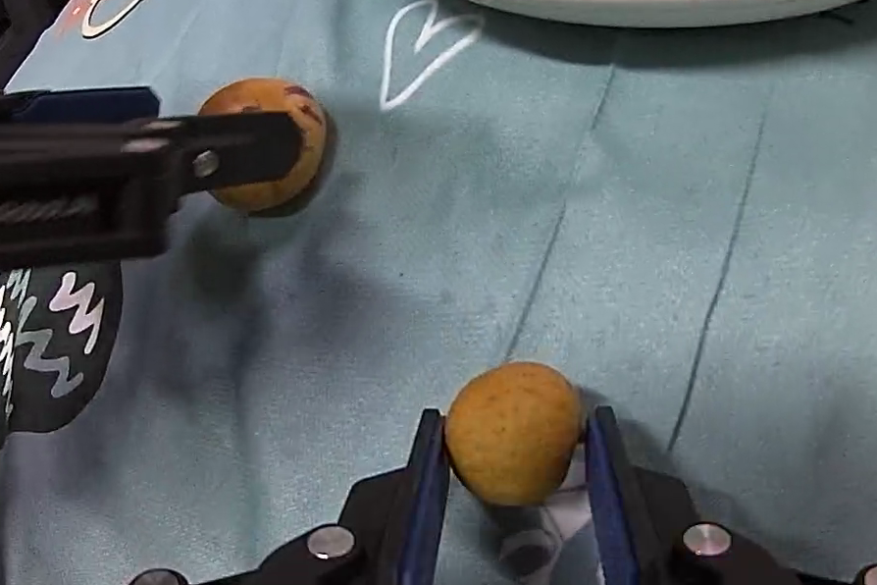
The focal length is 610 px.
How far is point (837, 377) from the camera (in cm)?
12.1
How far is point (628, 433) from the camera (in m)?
0.13
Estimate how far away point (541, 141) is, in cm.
16.6
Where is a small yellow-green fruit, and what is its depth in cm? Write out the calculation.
Position in the image: (515, 424)
Opposite edges: (485, 500), (537, 363)
Apparent size = √((537 − 485)² + (500 − 363)²) = 147 px
Real size ≈ 2.8 cm
Depth = focal length × real size ÷ apparent size = 610 × 2.8 ÷ 147 = 11.6 cm
